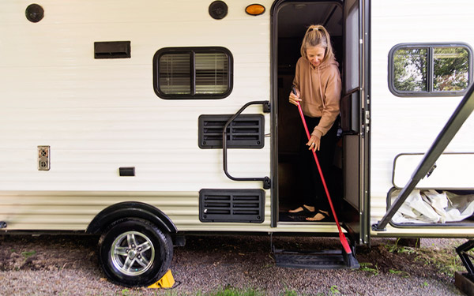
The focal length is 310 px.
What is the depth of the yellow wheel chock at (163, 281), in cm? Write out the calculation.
Endpoints: (148, 288), (171, 270)
True size ≈ 28.2 cm
Apparent size = sqrt((171 - 148)^2 + (288 - 270)^2) = 29 px
Distance from the camera = focal length * true size / apparent size = 310 * 28.2 / 29 = 301.4 cm
